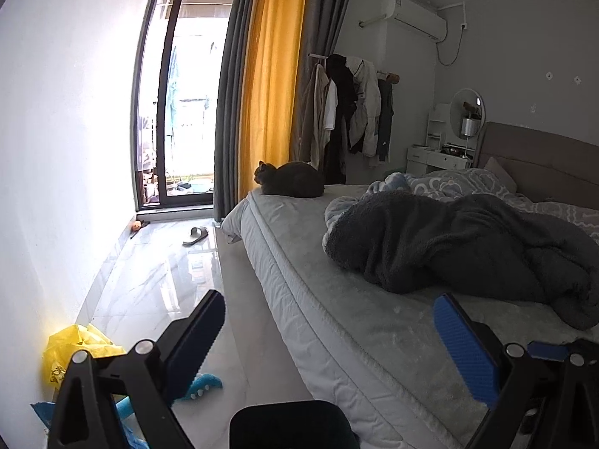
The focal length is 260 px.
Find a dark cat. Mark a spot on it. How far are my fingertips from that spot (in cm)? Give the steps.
Where the fingertips would meet: pixel (327, 288), depth ≈ 13.1 cm
Dark cat: pixel (291, 178), depth ≈ 119.8 cm
Ahead = object depth - fingertip depth = 119.8 - 13.1 = 106.7 cm
Right of the fingertips ≈ -16.5 cm
Down from the fingertips ≈ -22.9 cm
Distance = √(ahead² + right² + down²) = √(106.7² + (-16.5)² + (-22.9)²) = 110.4 cm
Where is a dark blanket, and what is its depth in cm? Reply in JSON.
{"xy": [457, 245], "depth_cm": 53.2}
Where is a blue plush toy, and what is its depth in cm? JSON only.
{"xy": [202, 386], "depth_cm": 62.9}
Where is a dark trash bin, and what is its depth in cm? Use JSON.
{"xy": [287, 436], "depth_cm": 41.2}
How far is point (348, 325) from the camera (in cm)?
45.1
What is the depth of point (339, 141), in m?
2.01
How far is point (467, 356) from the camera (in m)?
0.08
